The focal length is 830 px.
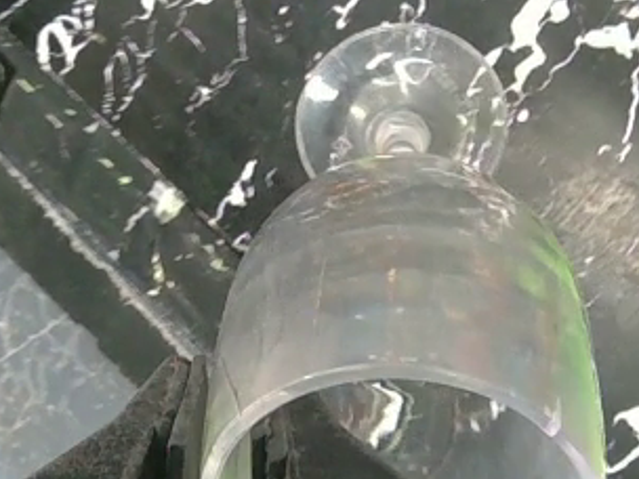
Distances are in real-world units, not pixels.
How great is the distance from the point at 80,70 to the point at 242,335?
356mm

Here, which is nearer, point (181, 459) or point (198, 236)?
point (181, 459)

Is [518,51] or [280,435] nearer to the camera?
[280,435]

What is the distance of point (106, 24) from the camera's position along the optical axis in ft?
1.42

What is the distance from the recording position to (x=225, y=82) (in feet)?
1.34

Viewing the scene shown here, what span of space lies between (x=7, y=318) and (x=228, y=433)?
1.501 feet

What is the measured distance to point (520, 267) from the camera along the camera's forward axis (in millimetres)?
127

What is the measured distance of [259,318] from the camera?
126 mm

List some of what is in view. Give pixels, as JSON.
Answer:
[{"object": "clear wine glass", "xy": [410, 288]}]

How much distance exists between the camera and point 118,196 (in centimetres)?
46.3

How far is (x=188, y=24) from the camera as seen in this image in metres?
0.41

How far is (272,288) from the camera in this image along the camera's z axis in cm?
13.1

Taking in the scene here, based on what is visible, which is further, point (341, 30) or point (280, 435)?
point (341, 30)

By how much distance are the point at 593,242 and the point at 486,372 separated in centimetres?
26.2

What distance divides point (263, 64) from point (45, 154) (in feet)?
0.53

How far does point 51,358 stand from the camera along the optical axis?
51.7 cm

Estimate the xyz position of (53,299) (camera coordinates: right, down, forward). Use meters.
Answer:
(-0.165, 0.037, 0.502)

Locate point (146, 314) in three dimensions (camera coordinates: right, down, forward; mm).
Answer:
(-100, 43, 469)
